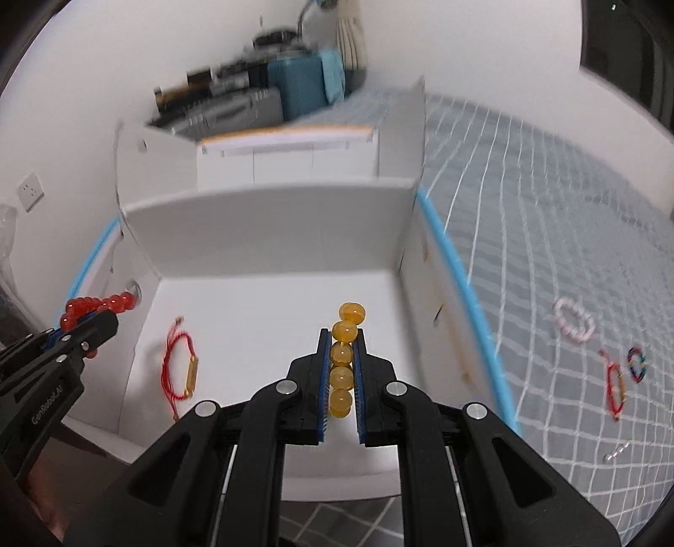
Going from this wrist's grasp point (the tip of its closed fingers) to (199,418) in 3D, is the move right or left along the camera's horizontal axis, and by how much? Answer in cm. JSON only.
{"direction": "left", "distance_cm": 4.1}

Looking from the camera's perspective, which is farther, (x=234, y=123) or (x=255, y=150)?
(x=234, y=123)

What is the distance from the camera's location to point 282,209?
242 millimetres

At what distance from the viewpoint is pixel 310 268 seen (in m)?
0.301

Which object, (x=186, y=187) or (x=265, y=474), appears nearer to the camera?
(x=265, y=474)

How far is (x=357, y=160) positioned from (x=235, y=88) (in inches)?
23.58

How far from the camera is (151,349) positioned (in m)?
0.233

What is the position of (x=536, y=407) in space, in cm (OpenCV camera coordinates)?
(20.6, 14.3, 19.5)

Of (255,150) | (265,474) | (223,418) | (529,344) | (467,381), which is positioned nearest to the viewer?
(265,474)

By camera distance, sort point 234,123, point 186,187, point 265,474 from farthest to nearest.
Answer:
point 234,123 → point 186,187 → point 265,474

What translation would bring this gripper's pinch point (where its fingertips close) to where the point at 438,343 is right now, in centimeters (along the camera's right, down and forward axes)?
(7.3, 1.8, 6.1)

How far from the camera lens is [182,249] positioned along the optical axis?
0.265 m

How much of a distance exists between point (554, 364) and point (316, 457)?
28.2cm

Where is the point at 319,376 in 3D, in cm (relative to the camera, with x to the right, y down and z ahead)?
(-0.8, 3.5, 8.4)

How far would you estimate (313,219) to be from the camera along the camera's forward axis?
252 millimetres

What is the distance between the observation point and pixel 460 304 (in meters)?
0.151

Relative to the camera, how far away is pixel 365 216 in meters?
0.253

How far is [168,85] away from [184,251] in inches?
27.39

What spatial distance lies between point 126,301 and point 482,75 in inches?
49.37

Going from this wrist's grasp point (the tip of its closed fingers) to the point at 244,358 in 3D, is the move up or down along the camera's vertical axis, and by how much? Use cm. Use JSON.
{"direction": "down", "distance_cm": 4.8}

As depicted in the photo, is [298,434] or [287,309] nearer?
[298,434]

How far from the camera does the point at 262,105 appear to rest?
68.7 centimetres

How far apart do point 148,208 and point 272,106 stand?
2.322ft

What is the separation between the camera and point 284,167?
1.396 ft

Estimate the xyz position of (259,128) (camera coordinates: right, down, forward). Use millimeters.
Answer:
(-278, -476, 723)

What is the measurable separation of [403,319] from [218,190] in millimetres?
231

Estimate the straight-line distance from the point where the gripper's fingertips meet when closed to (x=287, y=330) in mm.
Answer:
145
